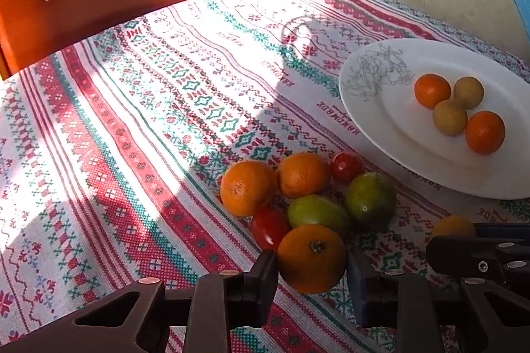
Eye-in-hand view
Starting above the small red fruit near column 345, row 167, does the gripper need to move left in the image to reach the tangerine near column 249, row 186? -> Yes.
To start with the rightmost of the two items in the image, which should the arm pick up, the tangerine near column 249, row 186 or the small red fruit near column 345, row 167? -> The small red fruit.
